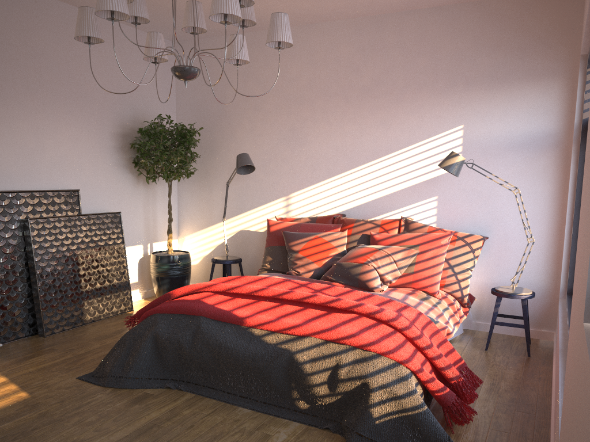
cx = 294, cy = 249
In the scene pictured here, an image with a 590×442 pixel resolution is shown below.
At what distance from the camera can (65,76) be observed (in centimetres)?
466

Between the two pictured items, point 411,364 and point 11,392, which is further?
point 11,392

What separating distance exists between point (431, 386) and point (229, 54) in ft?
7.91

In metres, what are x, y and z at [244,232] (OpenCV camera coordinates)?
(-0.58, -0.19, 5.78)

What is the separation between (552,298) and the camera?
4.41 meters

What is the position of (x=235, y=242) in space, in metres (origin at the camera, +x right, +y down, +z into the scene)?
(-0.68, -0.07, 5.85)

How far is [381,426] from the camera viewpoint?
2.61 m

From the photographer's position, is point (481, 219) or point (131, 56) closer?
point (481, 219)

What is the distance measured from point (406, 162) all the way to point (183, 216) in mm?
2769

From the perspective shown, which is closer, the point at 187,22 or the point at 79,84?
the point at 187,22

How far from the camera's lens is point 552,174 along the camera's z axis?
14.1 ft

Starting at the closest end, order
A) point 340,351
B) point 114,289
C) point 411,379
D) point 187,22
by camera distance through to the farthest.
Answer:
point 411,379 < point 340,351 < point 187,22 < point 114,289

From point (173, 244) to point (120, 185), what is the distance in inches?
42.5

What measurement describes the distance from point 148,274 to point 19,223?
1759 mm

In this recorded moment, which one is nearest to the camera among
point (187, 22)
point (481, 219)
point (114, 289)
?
point (187, 22)

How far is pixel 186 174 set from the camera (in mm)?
5389

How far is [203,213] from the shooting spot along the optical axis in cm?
601

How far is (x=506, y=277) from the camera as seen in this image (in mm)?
4557

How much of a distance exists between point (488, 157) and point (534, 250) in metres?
0.91

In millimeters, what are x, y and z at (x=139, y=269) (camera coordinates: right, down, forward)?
(-1730, 230, 5683)

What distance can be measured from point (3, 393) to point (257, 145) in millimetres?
3429

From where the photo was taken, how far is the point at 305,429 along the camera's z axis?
9.26 feet

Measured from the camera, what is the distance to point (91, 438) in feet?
8.83
